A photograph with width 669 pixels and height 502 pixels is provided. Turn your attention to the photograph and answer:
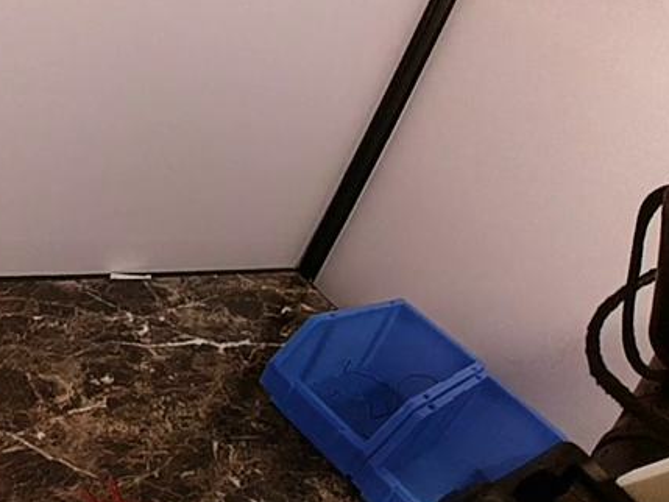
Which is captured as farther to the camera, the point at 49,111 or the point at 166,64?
the point at 166,64

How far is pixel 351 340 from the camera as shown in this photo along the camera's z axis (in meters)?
0.662

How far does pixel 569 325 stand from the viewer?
2.378 feet

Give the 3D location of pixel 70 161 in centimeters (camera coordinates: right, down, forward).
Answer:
(-29.9, -10.4, 55.4)

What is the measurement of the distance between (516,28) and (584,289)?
407 millimetres

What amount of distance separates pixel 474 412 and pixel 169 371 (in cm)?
38.3

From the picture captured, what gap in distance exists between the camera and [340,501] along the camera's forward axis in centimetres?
50.4

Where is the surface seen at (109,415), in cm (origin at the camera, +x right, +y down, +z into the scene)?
(-20.8, 15.6, 45.5)

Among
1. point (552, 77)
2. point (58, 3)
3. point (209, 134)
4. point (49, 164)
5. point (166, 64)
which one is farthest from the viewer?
point (552, 77)

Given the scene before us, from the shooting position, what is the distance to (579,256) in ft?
2.353

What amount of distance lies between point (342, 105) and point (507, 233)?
0.323 m

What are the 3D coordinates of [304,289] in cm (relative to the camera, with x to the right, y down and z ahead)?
(-4.9, 6.4, 89.1)

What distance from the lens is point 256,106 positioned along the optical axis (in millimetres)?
708

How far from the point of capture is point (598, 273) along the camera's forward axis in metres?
0.700

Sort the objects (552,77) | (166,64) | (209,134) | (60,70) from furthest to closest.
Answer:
(552,77), (209,134), (166,64), (60,70)

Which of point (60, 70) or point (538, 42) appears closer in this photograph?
point (60, 70)

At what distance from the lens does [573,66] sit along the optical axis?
713 millimetres

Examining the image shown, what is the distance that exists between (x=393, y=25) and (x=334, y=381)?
0.551 meters

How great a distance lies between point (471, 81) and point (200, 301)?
1.774 ft

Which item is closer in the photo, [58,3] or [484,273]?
[58,3]

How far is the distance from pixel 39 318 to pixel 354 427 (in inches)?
15.03

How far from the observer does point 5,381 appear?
417 mm

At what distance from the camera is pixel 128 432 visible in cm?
45.0
